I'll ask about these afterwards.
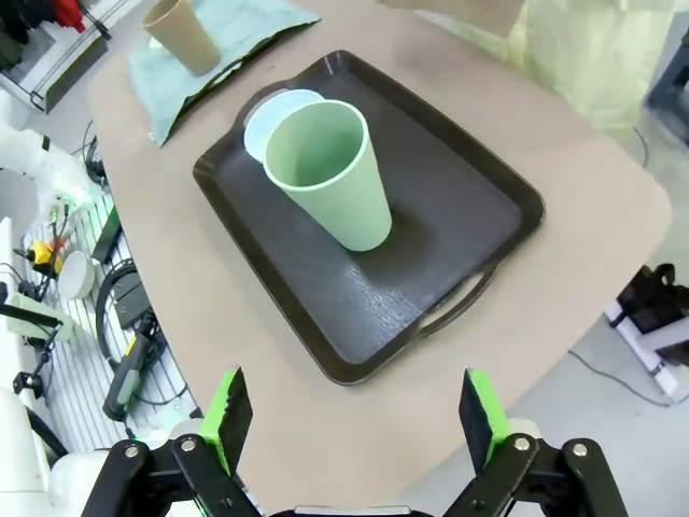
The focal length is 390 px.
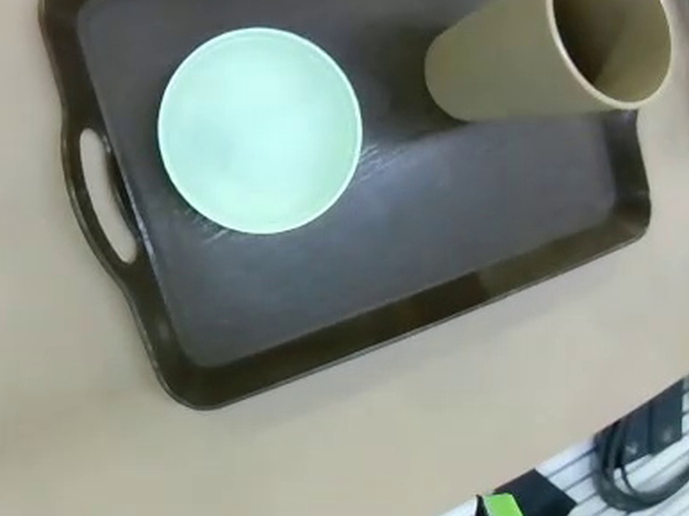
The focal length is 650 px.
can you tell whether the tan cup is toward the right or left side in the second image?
right
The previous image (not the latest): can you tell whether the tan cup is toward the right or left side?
left
